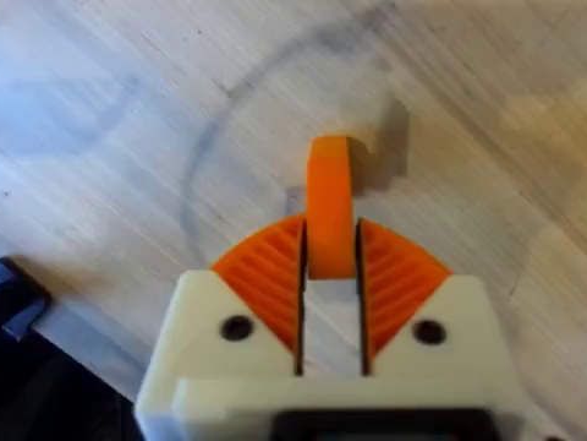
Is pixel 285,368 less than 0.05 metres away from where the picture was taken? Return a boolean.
false
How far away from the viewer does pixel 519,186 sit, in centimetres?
23.8 centimetres
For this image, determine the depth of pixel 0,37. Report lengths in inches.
10.2 inches
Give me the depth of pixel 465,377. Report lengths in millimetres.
120 millimetres
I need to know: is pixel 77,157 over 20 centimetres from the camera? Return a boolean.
true
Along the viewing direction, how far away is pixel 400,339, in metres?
0.135 metres
